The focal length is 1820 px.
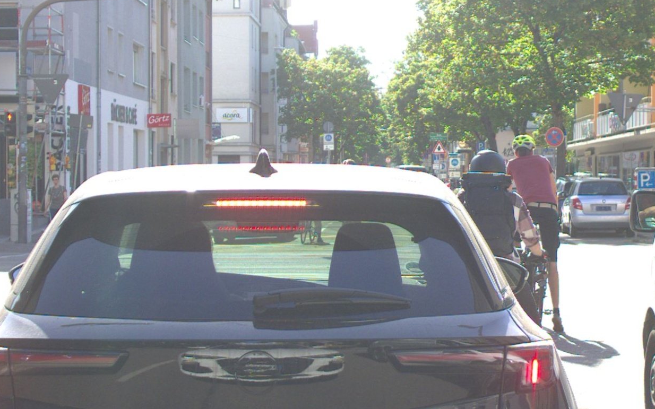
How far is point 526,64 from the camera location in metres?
61.2

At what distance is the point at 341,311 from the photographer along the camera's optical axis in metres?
4.64

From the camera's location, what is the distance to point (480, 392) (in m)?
4.58

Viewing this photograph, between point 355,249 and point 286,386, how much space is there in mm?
492

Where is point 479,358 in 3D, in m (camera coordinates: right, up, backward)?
(0.38, -0.38, -4.55)

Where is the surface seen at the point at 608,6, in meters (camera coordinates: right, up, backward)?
(8.12, 5.68, -52.32)

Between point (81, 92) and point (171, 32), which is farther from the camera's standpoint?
point (171, 32)

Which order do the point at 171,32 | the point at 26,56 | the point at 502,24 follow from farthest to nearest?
the point at 171,32 → the point at 502,24 → the point at 26,56

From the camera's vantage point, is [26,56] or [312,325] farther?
[26,56]

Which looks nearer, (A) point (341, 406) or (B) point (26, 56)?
(A) point (341, 406)

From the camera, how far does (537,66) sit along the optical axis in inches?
2448

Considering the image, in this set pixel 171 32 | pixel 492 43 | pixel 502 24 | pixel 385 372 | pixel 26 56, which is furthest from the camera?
pixel 171 32

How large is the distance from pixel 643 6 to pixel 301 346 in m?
50.0

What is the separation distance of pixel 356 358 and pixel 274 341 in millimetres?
234

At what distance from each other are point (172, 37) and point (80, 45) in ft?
64.5

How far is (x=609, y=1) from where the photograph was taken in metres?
52.4

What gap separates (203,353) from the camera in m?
4.53

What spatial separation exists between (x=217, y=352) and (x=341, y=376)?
1.04ft

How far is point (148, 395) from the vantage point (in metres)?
4.55

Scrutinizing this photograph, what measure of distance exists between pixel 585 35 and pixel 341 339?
49.0 m

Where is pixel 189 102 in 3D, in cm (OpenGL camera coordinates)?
(-544, 399, -7192)

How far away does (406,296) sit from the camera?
481 cm

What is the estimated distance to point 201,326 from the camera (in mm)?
4634
